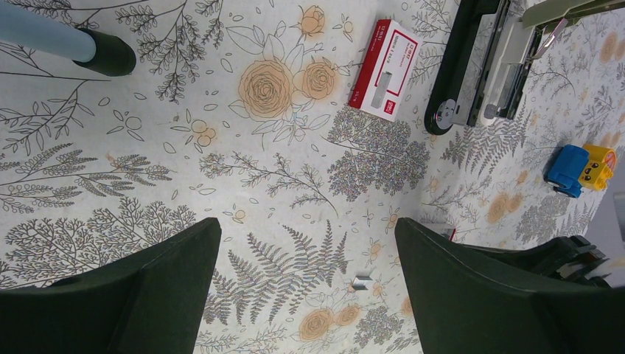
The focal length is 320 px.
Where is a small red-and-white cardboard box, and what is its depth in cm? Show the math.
Location: (391, 53)
Edge pixels: (371, 113), (401, 27)
Size in pixels = √((401 - 371)² + (113 - 27)²) = 91 px
Actual size ≈ 6.6 cm
Distance from the camera = focal length · actual size / size in pixels = 320 · 6.6 / 91 = 23.2 cm
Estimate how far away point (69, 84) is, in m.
0.16
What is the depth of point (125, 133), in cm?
18.3
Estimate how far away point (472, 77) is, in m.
0.27
